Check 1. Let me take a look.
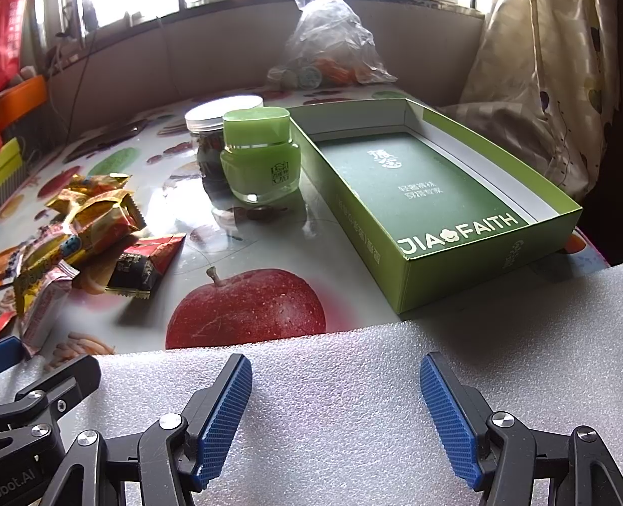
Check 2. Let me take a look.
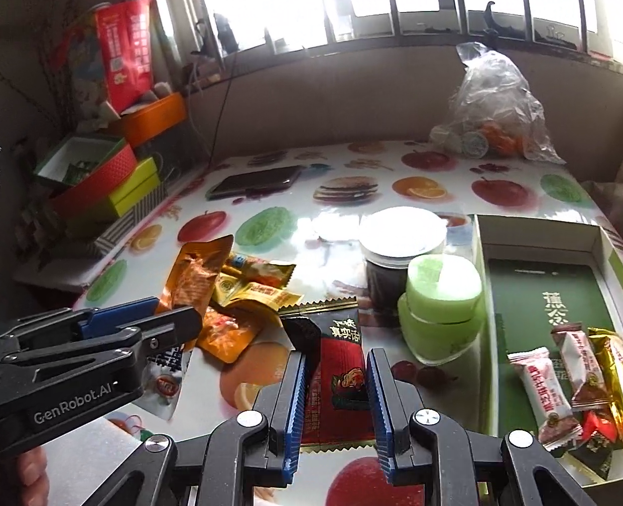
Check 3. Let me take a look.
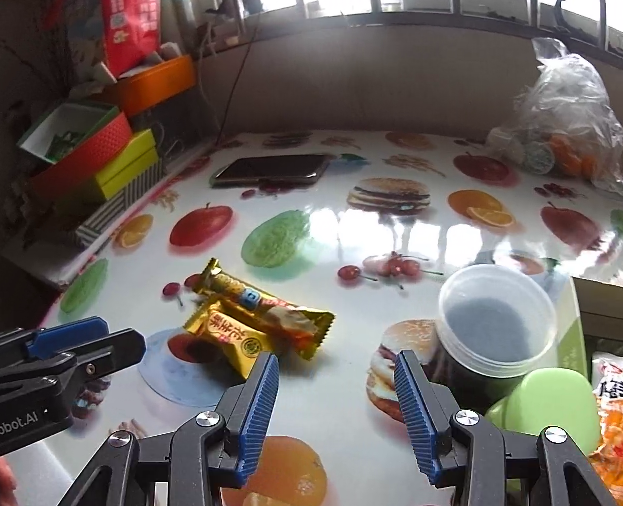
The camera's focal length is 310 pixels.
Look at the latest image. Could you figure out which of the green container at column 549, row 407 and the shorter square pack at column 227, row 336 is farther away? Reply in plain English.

In terms of distance to the camera, between the green container at column 549, row 407 and the shorter square pack at column 227, row 336 the larger belongs to the shorter square pack.

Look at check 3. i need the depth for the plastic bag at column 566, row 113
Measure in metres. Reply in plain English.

Looking through the camera, the plastic bag at column 566, row 113 is about 0.270 m away.

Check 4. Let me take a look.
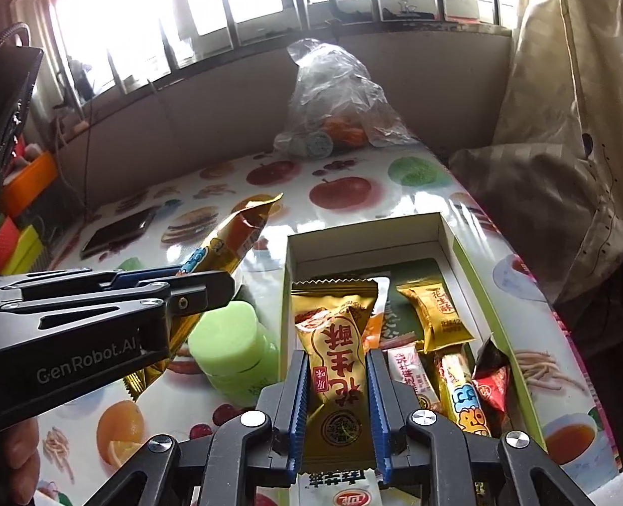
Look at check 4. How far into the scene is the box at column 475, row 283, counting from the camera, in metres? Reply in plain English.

The distance between the camera and the box at column 475, row 283 comes out to 0.206 m.

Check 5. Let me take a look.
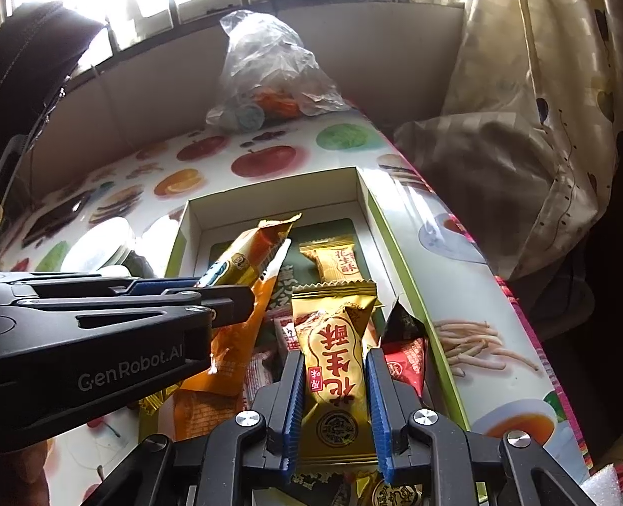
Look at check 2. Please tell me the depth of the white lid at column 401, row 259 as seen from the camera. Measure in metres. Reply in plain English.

The z-distance from the camera to the white lid at column 401, row 259 is 0.211 m.

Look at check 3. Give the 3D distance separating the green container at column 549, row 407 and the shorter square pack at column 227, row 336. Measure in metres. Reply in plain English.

Between the green container at column 549, row 407 and the shorter square pack at column 227, row 336, the distance is 0.197 m.

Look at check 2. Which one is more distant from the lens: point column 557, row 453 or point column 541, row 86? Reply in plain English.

Between point column 557, row 453 and point column 541, row 86, the more distant from the lens is point column 541, row 86.

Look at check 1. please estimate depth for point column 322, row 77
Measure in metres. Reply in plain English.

The camera sees point column 322, row 77 at a depth of 0.517 m.

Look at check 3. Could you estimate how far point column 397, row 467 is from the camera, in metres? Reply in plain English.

Point column 397, row 467 sits 0.137 m from the camera.

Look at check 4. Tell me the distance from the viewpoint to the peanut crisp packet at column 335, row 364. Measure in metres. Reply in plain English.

The range from the camera to the peanut crisp packet at column 335, row 364 is 0.106 m.

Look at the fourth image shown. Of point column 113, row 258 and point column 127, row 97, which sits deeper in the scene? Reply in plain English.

Of point column 113, row 258 and point column 127, row 97, the one farther from the camera is point column 127, row 97.

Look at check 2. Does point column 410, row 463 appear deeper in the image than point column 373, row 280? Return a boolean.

false

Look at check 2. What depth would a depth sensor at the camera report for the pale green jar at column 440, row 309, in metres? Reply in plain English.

Judging by eye, the pale green jar at column 440, row 309 is 0.167 m from the camera.

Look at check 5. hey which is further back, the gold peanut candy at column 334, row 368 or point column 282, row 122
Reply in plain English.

Seen from the camera, of the gold peanut candy at column 334, row 368 and point column 282, row 122 the further one is point column 282, row 122.

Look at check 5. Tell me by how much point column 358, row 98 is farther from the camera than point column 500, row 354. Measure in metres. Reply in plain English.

The depth gap between point column 500, row 354 and the farther point column 358, row 98 is 0.429 m.

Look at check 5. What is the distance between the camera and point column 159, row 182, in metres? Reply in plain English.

The distance between the camera and point column 159, row 182 comes out to 0.391 m.

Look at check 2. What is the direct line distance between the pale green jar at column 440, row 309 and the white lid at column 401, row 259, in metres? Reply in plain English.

The actual distance between the pale green jar at column 440, row 309 and the white lid at column 401, row 259 is close to 0.054 m.

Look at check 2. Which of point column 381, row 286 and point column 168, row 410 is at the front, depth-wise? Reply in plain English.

In the comparison between point column 381, row 286 and point column 168, row 410, the closer to the camera is point column 168, row 410.

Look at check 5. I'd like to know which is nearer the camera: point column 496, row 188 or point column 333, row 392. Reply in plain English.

When point column 496, row 188 and point column 333, row 392 are compared by distance to the camera, the closer is point column 333, row 392.

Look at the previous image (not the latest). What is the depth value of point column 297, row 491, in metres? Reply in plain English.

Point column 297, row 491 appears at a camera distance of 0.145 m.

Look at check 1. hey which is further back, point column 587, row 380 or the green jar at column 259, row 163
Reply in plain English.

Of point column 587, row 380 and the green jar at column 259, row 163, the camera is farther from the green jar at column 259, row 163.

